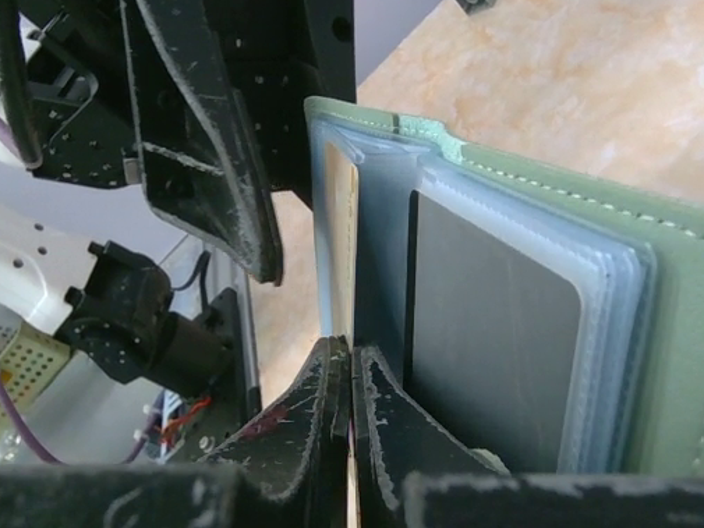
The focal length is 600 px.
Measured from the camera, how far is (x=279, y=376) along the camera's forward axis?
0.49 m

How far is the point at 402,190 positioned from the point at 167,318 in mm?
424

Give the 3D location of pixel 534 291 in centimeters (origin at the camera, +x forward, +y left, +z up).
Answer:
(9.3, -2.8, -0.4)

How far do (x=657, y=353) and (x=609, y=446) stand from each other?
0.01m

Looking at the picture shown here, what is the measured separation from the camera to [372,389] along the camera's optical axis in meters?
0.11

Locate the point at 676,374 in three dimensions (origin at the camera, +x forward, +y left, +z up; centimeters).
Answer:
(7.8, -4.3, -1.4)

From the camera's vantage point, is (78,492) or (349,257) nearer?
(78,492)

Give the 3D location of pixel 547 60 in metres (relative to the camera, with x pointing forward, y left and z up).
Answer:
(0.457, -0.149, 0.156)

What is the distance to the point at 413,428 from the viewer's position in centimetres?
8.8

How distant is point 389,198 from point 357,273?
2.5cm

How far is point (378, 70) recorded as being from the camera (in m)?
0.67

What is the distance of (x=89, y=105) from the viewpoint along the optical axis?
0.964ft

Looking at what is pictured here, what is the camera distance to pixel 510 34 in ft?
1.69

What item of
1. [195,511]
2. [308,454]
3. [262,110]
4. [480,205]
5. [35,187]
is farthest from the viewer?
[35,187]

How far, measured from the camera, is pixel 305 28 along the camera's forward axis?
195mm

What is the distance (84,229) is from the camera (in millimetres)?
784

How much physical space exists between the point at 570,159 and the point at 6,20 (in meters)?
0.32

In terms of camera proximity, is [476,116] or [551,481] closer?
[551,481]

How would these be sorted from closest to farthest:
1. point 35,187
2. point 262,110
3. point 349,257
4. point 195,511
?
point 195,511 < point 349,257 < point 262,110 < point 35,187

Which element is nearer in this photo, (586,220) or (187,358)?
(586,220)

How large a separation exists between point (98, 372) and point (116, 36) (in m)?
0.61

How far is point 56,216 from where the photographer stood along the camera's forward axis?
76.5 cm

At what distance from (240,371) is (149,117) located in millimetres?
339
